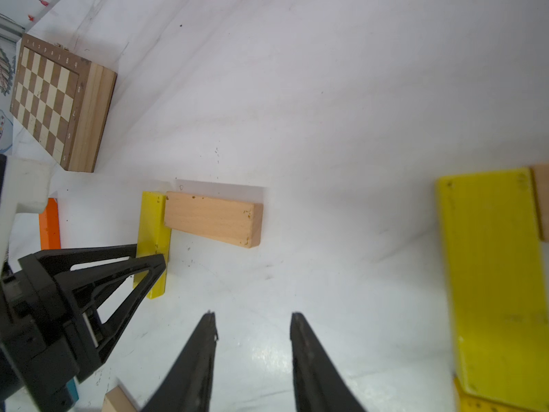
distance from camera to pixel 510,59 (cm)? A rough figure will do. Leave out the unit.
12
distance from camera to pixel 381,368 (cm)? A rough figure will do. Leave out the unit.
14
distance from camera to pixel 492,69 (cm)? A rough figure will do. Leave out the unit.
12
